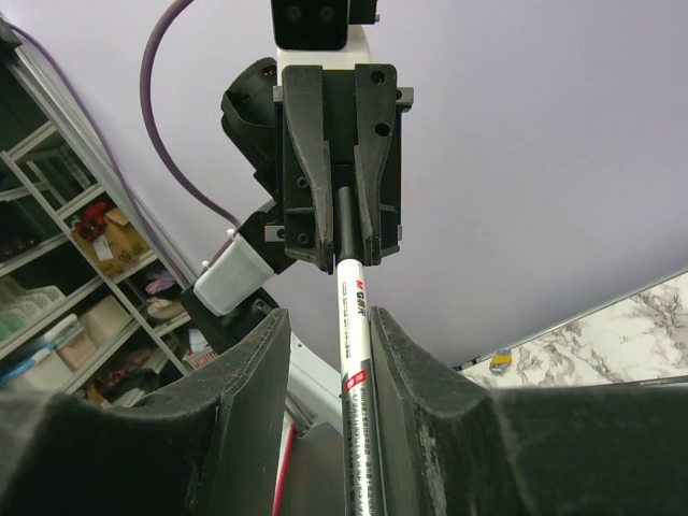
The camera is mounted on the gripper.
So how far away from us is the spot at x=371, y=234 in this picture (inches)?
6.5 inches
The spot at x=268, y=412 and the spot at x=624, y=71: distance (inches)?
29.7 inches
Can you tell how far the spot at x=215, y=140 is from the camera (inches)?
27.0 inches
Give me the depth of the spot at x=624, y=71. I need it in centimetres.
63.0 centimetres
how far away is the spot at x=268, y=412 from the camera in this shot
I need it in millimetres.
108 millimetres
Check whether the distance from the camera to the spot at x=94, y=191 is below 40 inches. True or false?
false
